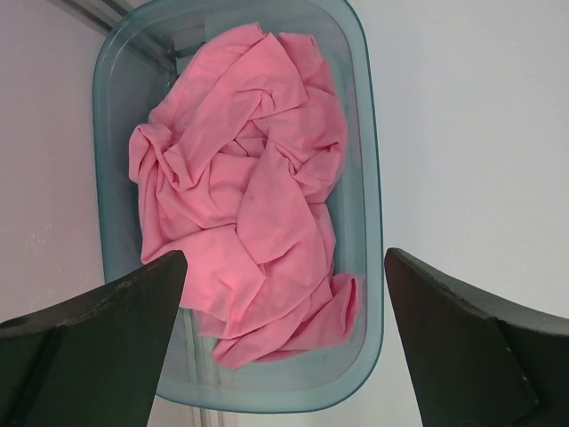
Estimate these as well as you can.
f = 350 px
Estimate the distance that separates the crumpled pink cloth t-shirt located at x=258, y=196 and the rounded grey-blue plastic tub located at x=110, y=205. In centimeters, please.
14.2
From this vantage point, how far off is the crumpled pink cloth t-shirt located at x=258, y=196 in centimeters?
32.7
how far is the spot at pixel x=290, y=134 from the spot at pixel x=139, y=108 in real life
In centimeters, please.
16.8
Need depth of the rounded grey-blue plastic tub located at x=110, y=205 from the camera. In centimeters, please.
33.0
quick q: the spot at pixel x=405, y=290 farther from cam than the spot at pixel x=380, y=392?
No.
